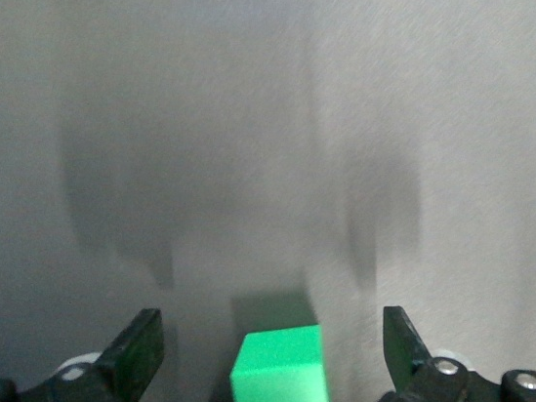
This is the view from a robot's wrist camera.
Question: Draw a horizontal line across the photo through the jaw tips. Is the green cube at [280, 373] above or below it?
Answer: The green cube at [280, 373] appears below the jaw tips in the photo.

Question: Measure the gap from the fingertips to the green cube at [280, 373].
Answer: My estimate: 1.0 in.

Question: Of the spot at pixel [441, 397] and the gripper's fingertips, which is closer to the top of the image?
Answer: The gripper's fingertips are nearer the top of the image than the spot at pixel [441, 397].

